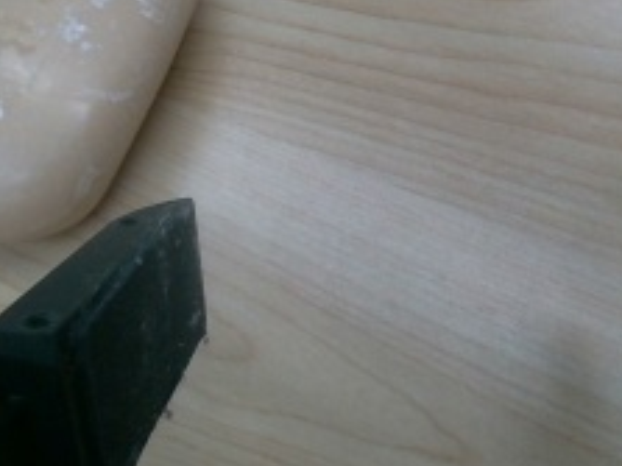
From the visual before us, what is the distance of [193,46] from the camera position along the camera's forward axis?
0.16 meters

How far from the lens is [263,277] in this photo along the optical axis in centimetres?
13.8

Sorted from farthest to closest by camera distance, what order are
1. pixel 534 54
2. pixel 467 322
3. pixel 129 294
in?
1. pixel 534 54
2. pixel 467 322
3. pixel 129 294

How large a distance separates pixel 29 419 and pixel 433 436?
7.8 cm

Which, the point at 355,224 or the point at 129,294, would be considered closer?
the point at 129,294

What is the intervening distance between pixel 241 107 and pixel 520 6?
0.08m

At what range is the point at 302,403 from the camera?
0.13 m

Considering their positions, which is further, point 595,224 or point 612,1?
point 612,1

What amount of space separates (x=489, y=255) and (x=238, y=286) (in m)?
0.06

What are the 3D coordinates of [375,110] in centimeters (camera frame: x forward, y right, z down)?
(14.9, 1.6, -3.0)

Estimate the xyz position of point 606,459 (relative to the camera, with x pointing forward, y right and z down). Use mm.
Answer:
(114, 58, 45)

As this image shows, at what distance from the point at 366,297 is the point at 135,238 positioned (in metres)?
0.06

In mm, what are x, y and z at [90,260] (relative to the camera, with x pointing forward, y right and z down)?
(79, -26, 3)

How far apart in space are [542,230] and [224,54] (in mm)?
92

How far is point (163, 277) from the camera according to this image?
0.09 m

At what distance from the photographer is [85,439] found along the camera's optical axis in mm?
70

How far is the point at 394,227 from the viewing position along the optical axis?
13.7 centimetres

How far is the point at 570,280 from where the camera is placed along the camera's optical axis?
0.418 ft

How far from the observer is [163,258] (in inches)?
3.44

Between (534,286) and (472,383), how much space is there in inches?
0.99

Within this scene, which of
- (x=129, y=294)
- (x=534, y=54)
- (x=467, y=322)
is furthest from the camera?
(x=534, y=54)

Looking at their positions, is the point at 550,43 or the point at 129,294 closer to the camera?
the point at 129,294

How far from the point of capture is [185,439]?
128 millimetres
